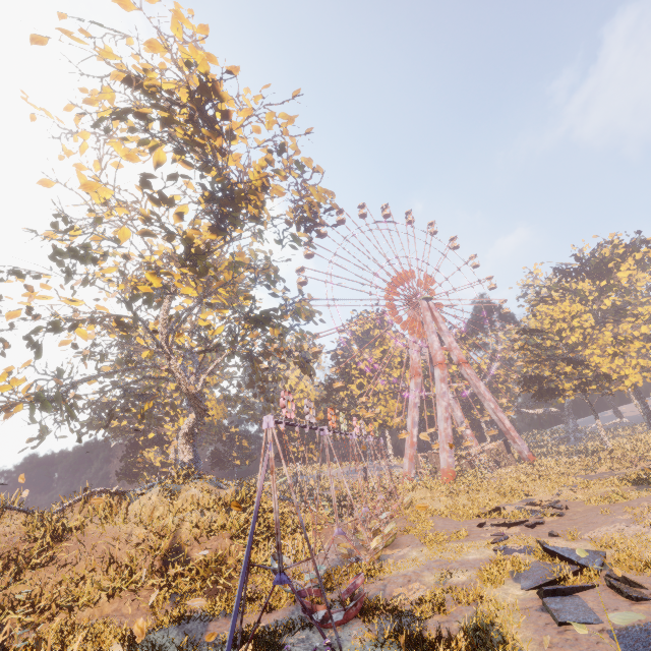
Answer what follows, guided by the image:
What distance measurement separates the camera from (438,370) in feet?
153

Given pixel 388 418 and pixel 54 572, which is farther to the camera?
pixel 388 418

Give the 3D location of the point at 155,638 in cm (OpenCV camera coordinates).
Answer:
(-530, 972, 1012)

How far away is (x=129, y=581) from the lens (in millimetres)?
14078

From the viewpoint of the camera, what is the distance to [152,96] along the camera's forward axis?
15188 mm

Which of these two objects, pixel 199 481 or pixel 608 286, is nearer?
pixel 199 481

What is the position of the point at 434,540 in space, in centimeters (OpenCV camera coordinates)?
(543, 1068, 1616)

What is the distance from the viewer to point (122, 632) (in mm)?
10594

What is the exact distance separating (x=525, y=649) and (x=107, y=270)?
18534 millimetres

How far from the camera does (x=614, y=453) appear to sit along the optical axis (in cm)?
3575

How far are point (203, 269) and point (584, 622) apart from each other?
21711 mm

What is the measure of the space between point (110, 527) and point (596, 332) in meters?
51.6

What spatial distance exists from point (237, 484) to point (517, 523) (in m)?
16.3

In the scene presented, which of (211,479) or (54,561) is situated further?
(211,479)

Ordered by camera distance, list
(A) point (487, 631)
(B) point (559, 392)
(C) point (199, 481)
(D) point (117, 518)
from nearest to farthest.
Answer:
1. (A) point (487, 631)
2. (D) point (117, 518)
3. (C) point (199, 481)
4. (B) point (559, 392)

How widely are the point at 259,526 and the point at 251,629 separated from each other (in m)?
9.53

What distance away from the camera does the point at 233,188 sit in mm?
19391

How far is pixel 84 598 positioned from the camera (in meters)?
13.3

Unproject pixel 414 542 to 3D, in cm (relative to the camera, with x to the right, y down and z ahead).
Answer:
(480, 1171, 1755)

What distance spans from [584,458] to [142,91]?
5199cm

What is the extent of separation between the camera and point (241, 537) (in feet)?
56.3

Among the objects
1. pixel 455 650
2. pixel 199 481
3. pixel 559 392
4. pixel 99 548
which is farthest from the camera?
pixel 559 392

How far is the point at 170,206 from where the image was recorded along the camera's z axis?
740 inches
